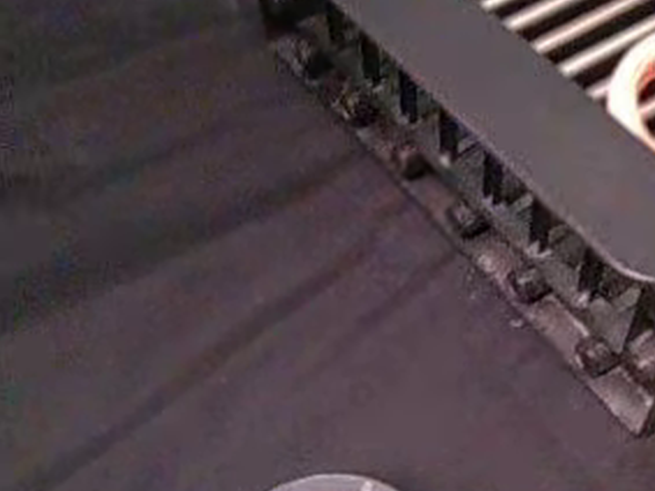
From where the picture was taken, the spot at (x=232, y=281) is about 11.9 inches away.
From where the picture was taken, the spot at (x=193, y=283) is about 12.0 inches away.
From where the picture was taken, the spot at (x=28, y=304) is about 12.1 inches away.
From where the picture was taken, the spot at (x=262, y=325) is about 11.4 inches away.
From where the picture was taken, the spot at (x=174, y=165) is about 13.3 inches away.
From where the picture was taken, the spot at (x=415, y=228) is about 12.0 inches away.
